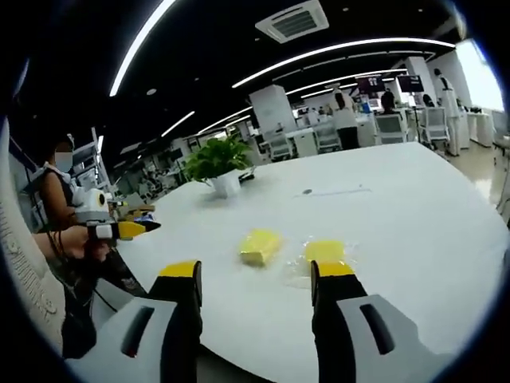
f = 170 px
> The rounder block at x=324, y=250 or the squarer block at x=260, y=246, farther from camera?
The squarer block
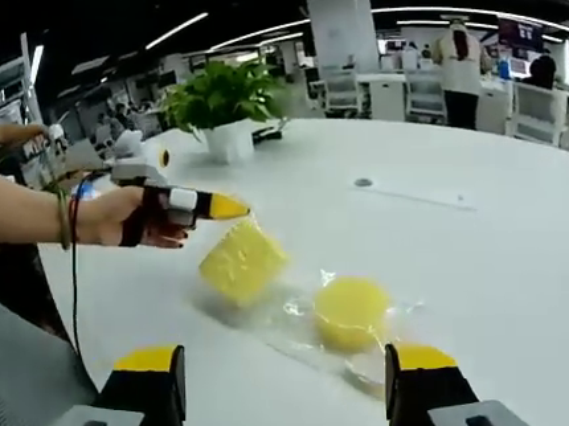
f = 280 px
> The square silicone block at x=244, y=262 or the round silicone block at x=350, y=311, farther from camera?
The square silicone block
